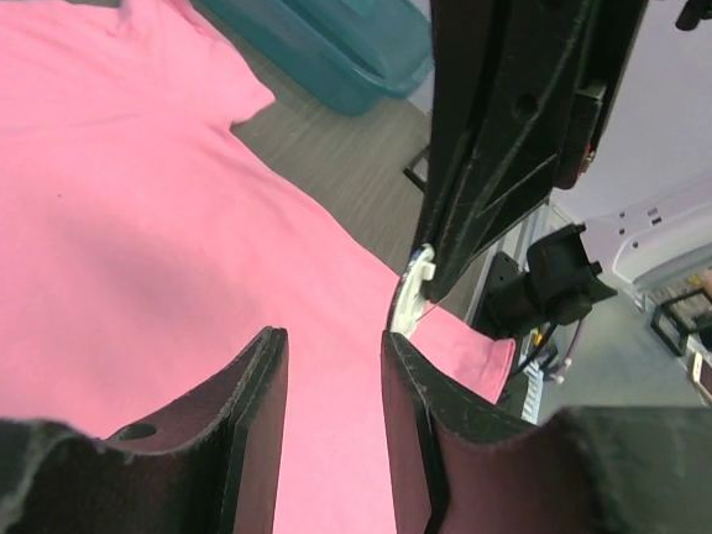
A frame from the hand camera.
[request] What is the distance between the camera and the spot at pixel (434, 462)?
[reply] It's 6.8 cm away.
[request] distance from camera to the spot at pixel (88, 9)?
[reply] Roughly 49.5 cm.
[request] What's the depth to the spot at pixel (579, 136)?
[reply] Its depth is about 19.7 cm.
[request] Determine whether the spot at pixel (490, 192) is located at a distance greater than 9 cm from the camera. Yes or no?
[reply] yes
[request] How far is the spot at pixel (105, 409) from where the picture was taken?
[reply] Approximately 32.9 cm.
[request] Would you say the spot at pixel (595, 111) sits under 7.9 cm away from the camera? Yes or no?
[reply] no
